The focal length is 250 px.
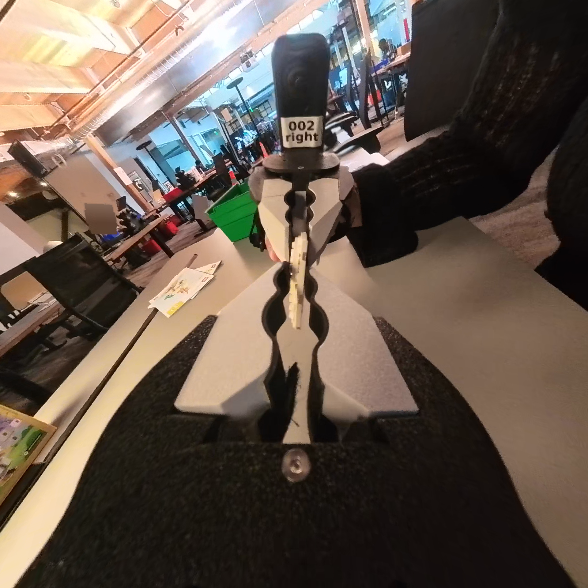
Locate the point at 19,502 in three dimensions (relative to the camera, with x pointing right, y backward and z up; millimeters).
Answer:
(-326, -293, -248)

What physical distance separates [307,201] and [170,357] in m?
0.17

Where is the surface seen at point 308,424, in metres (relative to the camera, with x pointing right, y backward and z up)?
(0.012, -0.201, -0.106)

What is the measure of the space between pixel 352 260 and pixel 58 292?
2.16 m

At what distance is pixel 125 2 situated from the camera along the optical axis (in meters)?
4.02

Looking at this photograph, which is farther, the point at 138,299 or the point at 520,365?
the point at 138,299

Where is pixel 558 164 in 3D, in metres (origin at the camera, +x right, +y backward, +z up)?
(0.202, -0.188, 0.099)

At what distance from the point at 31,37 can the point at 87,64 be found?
143.5cm

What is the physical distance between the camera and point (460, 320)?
8.13 inches

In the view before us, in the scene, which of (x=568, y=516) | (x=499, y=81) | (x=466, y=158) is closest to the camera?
(x=568, y=516)

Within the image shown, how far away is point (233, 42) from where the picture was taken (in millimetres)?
4695

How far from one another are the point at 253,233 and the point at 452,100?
0.86m

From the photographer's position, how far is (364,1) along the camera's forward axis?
4.52 meters

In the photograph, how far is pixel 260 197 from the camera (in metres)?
0.20

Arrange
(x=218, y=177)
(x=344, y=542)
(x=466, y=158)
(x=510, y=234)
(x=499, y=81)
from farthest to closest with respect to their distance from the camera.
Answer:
(x=218, y=177) → (x=510, y=234) → (x=466, y=158) → (x=499, y=81) → (x=344, y=542)

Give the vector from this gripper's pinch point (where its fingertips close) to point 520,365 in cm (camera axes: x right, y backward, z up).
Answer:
(15.0, -1.2, -6.3)

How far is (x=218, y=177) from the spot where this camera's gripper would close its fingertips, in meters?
5.41

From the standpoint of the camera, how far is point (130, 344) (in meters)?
0.49

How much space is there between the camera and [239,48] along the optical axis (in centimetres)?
495.6

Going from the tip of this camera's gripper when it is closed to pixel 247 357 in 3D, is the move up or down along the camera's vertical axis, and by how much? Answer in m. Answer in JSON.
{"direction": "down", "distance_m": 0.035}

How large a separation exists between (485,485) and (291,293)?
10.8 centimetres

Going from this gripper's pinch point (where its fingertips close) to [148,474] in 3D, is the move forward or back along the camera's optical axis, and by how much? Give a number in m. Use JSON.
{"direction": "back", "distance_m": 0.103}

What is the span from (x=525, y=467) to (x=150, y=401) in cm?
18.3

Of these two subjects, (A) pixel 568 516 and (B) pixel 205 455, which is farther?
(A) pixel 568 516

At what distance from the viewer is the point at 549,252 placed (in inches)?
43.22

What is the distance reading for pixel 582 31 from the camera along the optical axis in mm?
195

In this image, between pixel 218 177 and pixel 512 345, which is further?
pixel 218 177
